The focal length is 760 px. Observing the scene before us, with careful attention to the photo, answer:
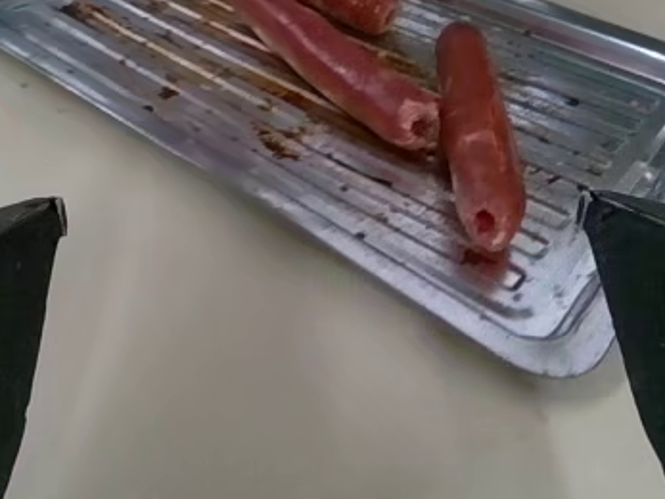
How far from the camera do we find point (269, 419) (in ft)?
0.464

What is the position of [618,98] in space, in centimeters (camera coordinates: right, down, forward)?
(8.3, -4.4, 22.2)

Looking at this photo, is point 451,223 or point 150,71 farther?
point 150,71

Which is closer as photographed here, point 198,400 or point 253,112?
point 198,400

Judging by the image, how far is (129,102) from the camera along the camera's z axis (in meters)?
0.203

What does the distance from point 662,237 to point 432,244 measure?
0.086 m

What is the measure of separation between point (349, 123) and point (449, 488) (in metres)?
0.104

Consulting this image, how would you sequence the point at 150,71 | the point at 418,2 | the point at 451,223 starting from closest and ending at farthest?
the point at 451,223 → the point at 150,71 → the point at 418,2

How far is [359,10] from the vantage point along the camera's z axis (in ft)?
0.791

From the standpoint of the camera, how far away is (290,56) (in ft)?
0.716

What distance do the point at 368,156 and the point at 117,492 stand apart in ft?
0.340

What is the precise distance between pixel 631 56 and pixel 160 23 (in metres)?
0.149

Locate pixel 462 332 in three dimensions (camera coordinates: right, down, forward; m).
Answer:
(0.025, 0.016, 0.150)

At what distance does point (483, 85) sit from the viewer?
0.639ft

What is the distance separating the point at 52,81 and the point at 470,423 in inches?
5.82

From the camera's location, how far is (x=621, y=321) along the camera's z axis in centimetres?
9.5

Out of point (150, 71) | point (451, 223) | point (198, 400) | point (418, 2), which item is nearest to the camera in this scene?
point (198, 400)

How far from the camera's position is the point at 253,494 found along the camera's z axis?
13.1 cm

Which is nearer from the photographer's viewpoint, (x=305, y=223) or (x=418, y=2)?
(x=305, y=223)

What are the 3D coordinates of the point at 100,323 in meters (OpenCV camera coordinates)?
(-0.046, 0.015, 0.151)

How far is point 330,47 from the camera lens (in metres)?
0.209

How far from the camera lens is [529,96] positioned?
8.77 inches
